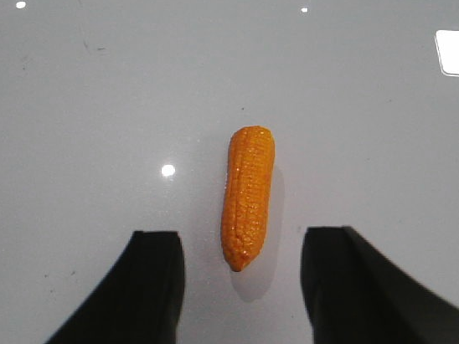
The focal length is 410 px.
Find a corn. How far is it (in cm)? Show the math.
Position in the image: (250, 155)
Opposite edges: (239, 270), (254, 126)
Span in pixels = sqrt((254 - 239)^2 + (270 - 126)^2) = 145 px
Real span: about 13.1 cm
Distance = focal length * real span / span in pixels = 410 * 13.1 / 145 = 37.0 cm
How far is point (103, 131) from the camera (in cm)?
44.1
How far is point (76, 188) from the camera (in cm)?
40.2
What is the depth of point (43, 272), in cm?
35.7
